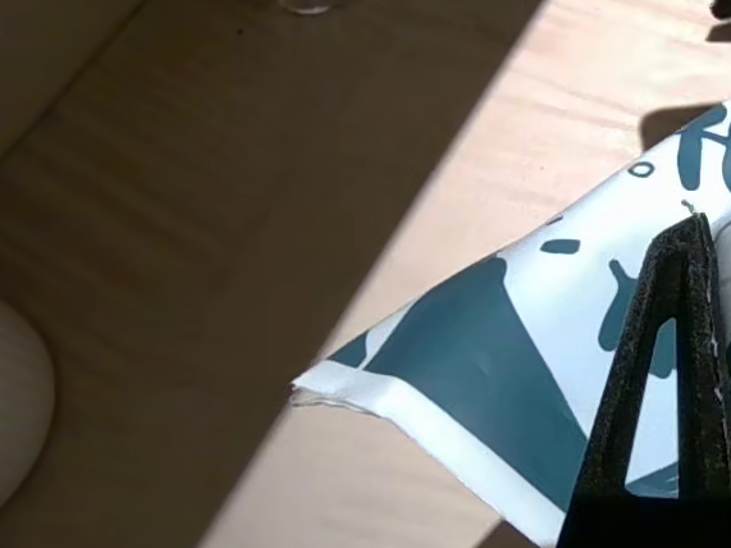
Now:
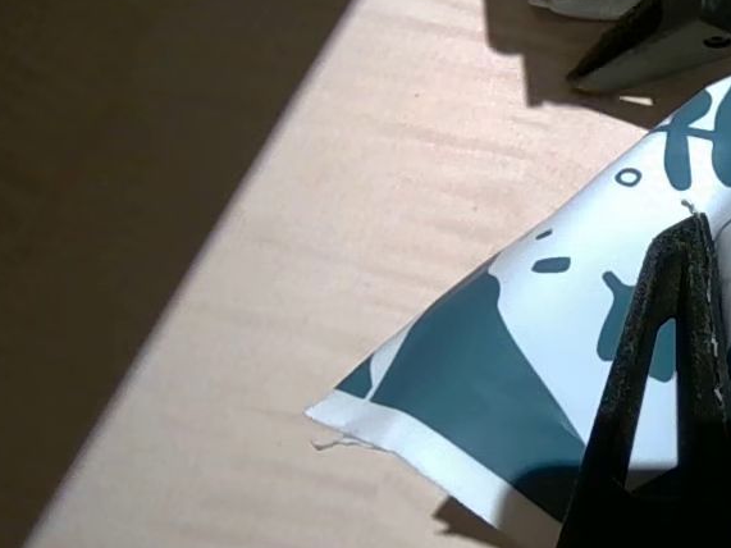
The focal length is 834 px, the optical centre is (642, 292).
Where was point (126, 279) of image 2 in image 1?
[296, 312]
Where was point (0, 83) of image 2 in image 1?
[198, 146]
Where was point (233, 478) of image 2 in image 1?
[381, 484]
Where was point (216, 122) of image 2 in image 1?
[374, 184]
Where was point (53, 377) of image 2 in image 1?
[235, 391]
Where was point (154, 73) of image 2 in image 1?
[323, 142]
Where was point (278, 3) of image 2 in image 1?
[426, 87]
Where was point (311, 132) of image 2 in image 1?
[452, 196]
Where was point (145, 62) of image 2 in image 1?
[316, 132]
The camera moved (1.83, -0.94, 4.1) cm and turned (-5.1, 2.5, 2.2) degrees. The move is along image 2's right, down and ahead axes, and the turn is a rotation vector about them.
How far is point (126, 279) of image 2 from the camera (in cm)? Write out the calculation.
In image 1: (296, 312)
Lens distortion: small
Without the rotation = (296, 312) rotated by (5.1, -2.5, -2.2) degrees = (252, 252)
Shift in x = 252 - 126 = 126 px
Pixels from centre = 252 - 642 = -390 px
Depth = (focal length × move right - pixels from centre × move ahead) / shift = (834 × 1.83 - (-390) × 4.1) / 126 = (1526.22 - (-1599)) / 126 = 3125.22 / 126 = 24.8 cm
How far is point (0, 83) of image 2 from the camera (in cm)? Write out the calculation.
In image 1: (198, 146)
Lens distortion: too large to triangulate
Depth ≈ 25.8 cm
